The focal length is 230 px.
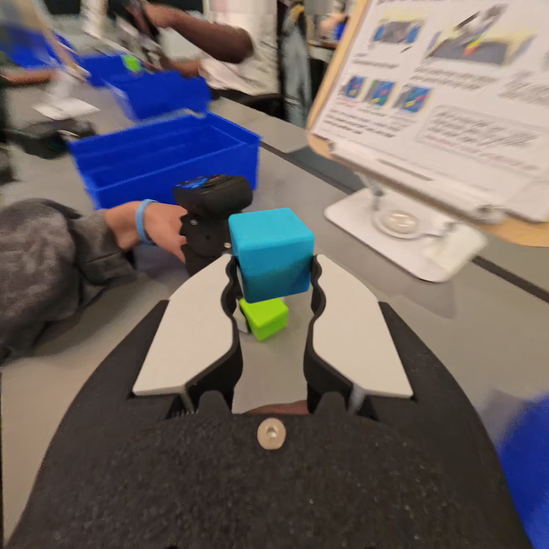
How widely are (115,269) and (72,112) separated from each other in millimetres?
1039

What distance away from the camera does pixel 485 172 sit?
0.731 feet

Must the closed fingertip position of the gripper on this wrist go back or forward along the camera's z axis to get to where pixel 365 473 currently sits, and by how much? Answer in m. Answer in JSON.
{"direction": "back", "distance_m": 0.100}

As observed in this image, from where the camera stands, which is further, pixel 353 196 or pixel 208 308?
pixel 353 196

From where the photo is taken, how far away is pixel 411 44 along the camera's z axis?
25.2 centimetres

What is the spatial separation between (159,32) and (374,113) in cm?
106.3

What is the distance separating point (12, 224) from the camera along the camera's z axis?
25.5cm

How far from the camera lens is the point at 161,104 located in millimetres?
789

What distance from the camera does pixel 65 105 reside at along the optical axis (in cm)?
95.4

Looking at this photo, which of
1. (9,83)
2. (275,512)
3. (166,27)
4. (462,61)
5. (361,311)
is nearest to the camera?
(275,512)

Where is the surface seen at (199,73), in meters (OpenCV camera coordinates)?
(-0.391, -1.043, 1.196)

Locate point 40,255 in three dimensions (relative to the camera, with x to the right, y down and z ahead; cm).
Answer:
(-25.1, -2.0, 24.7)

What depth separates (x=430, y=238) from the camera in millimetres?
382

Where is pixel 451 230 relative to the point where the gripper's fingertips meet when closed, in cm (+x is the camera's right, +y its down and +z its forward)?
(28.5, -6.2, 22.7)

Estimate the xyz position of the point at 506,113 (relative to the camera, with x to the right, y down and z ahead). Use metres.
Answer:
(0.212, -0.147, 0.210)

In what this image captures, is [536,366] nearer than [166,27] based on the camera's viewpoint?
Yes

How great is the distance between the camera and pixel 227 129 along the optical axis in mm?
486

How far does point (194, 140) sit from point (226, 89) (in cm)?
83.0

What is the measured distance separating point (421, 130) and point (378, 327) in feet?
0.91

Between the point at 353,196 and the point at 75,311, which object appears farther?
the point at 353,196

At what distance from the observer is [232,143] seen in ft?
1.61

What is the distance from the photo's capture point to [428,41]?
0.795 feet

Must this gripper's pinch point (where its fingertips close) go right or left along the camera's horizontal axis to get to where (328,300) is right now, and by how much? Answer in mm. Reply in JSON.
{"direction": "right", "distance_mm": 22}

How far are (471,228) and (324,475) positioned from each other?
50.5cm

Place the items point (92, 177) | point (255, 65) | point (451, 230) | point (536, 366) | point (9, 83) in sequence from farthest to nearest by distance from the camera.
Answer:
point (9, 83)
point (255, 65)
point (92, 177)
point (451, 230)
point (536, 366)

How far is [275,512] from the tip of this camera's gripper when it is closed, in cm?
11.6

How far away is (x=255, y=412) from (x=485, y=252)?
41.6 cm
